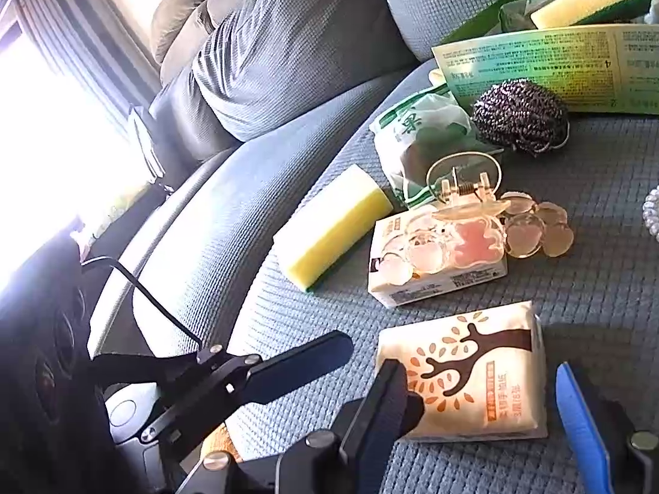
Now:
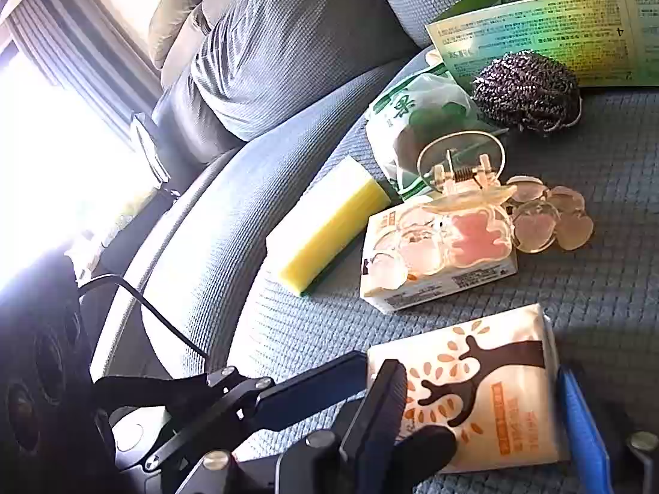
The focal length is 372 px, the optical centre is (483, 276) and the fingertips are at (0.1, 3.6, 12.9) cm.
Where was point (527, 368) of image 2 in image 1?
[517, 350]
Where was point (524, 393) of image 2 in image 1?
[512, 370]
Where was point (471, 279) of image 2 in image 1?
[466, 279]
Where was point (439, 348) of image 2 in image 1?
[444, 333]
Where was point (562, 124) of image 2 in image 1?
[551, 145]
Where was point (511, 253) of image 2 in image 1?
[503, 258]
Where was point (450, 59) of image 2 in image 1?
[452, 79]
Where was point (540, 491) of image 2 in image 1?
[524, 460]
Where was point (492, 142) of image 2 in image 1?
[490, 162]
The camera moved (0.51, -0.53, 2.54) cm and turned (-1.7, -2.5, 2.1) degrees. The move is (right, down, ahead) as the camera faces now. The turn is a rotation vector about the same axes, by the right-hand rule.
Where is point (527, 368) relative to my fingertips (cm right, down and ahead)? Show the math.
In image 1: (517, 350)
Lens distortion: small
Corrected for the turn = (517, 350) rotated by (1.7, 2.5, -2.1) degrees = (536, 337)
Parallax in y = 337 - 368 = -31 px
Pixels from centre = 337 - 276 = 61 px
Depth = (focal length * move down - pixels from centre * move ahead) / parallax = (372 * (-0.53) - 61 * 2.54) / (-31) = (-197.16 - 154.94) / (-31) = -352.1 / (-31) = 11.4 cm
Right of the camera = (x - centre x) * depth / focal length = (527 - 483) * 11.4 / 372 = 1.3 cm
Down from the camera = (y - centre y) * depth / focal length = (368 - 276) * 11.4 / 372 = 2.8 cm
Offset = (right, down, depth) - fingertips = (1.3, 2.8, 11.4) - (0.1, 3.6, 12.9) = (1.2, -0.8, -1.5) cm
If I closed now, would that point be between the fingertips? maybe
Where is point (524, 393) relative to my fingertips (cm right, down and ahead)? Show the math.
In image 1: (512, 370)
Lens distortion: small
Corrected for the turn = (512, 370) rotated by (1.7, 2.5, -2.1) degrees = (531, 357)
Parallax in y = 357 - 393 = -36 px
Pixels from centre = 357 - 276 = 81 px
Depth = (focal length * move down - pixels from centre * move ahead) / parallax = (372 * (-0.53) - 81 * 2.54) / (-36) = (-197.16 - 205.74) / (-36) = -402.9 / (-36) = 11.2 cm
Right of the camera = (x - centre x) * depth / focal length = (524 - 483) * 11.2 / 372 = 1.2 cm
Down from the camera = (y - centre y) * depth / focal length = (393 - 276) * 11.2 / 372 = 3.5 cm
Offset = (right, down, depth) - fingertips = (1.2, 3.5, 11.2) - (0.1, 3.6, 12.9) = (1.1, -0.1, -1.7) cm
If I closed now, would that point be between the fingertips? yes
